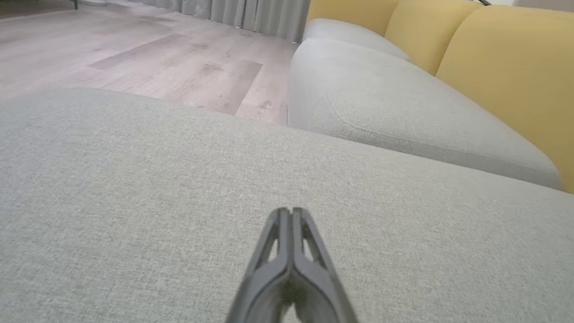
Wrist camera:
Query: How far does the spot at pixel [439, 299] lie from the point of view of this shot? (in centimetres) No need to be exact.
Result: 22 centimetres
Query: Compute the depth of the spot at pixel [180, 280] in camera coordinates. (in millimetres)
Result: 188 millimetres
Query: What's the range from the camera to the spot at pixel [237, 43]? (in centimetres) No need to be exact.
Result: 277 centimetres
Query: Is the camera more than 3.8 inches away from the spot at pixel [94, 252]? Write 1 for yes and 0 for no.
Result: 1
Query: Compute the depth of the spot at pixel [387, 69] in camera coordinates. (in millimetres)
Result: 1072 millimetres
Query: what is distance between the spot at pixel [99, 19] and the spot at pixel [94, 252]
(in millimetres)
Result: 2736 millimetres
